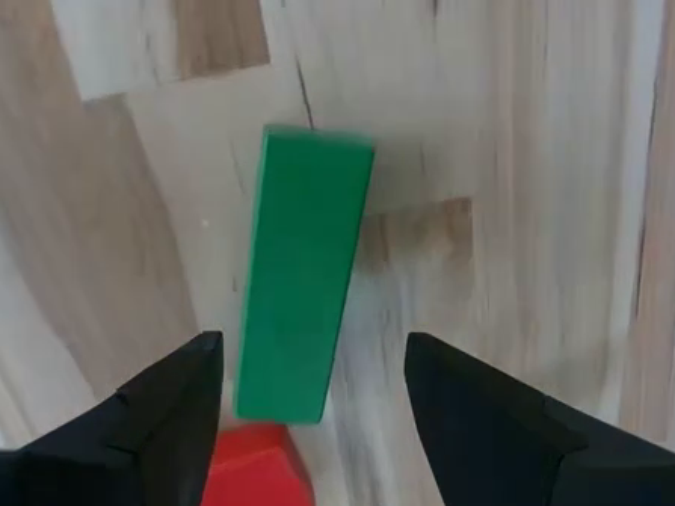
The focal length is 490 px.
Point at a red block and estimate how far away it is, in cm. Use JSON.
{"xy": [260, 500], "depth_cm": 14.4}
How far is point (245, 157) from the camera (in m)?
0.119
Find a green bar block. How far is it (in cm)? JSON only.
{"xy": [316, 162], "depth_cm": 10.6}
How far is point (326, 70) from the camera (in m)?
0.113
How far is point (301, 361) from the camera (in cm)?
12.5
